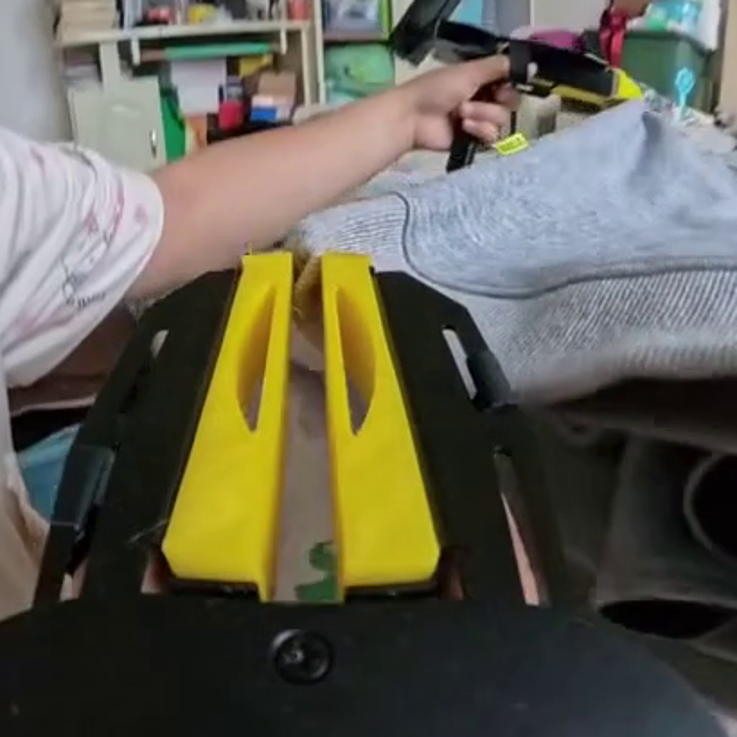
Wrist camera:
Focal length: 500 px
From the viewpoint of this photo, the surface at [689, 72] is 2.382 metres away.
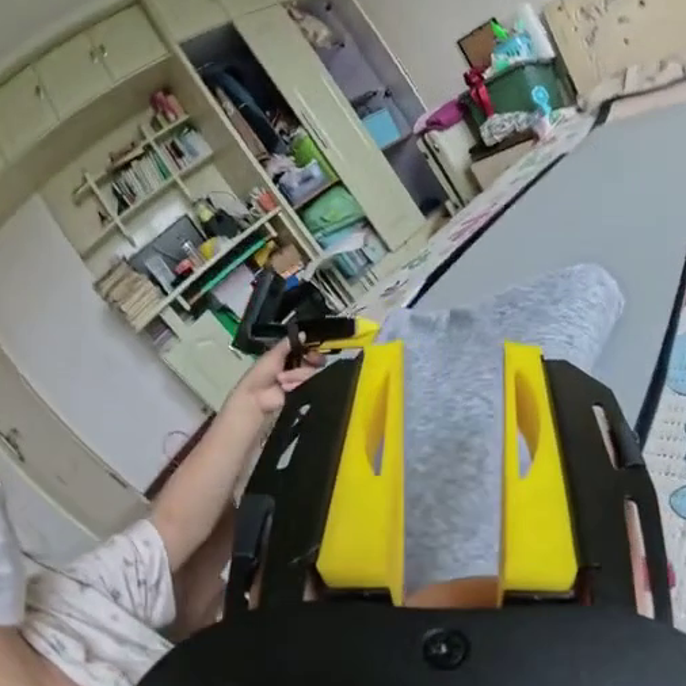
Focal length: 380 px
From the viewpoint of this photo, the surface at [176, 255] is 3.947 metres away.
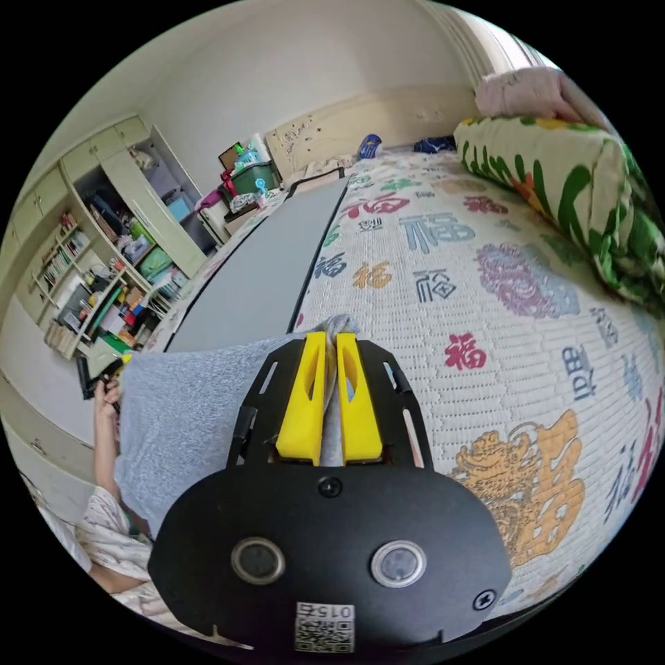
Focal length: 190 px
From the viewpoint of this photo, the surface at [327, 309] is 0.459 metres away.
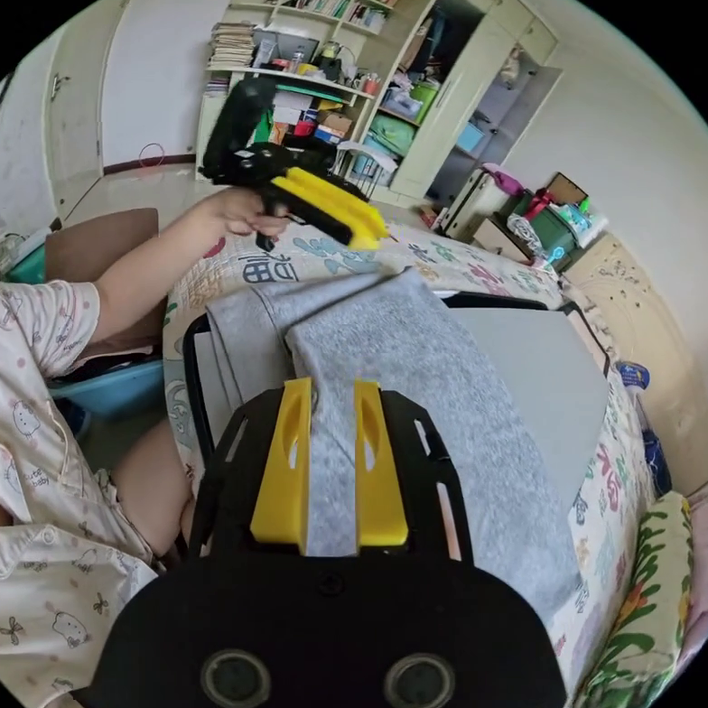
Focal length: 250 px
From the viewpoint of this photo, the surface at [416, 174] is 3.236 metres away.
